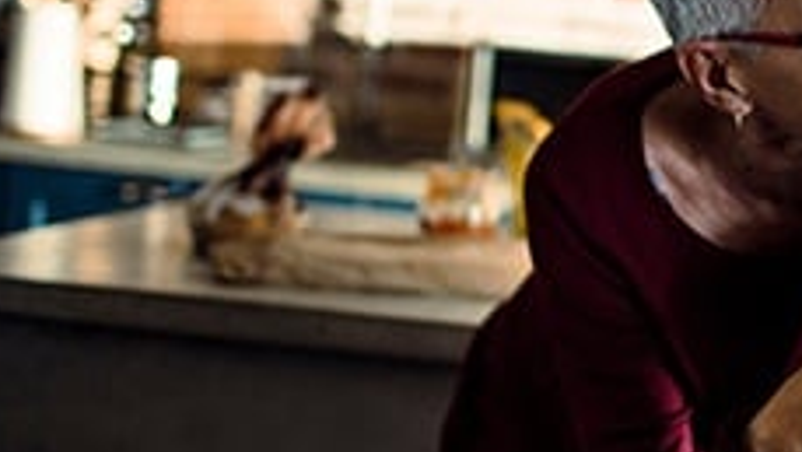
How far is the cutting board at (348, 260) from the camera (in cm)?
326.6
